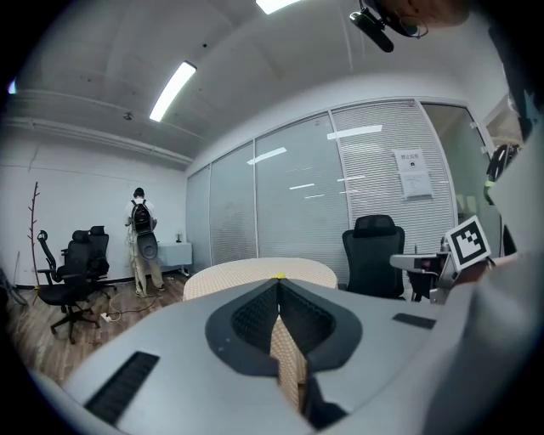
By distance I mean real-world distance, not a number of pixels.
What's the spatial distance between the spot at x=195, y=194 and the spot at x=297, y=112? Approx. 2.41 metres.
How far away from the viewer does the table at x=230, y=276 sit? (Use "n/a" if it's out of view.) Approx. 0.81 metres.
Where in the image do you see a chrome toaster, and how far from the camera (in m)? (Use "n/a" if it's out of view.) n/a
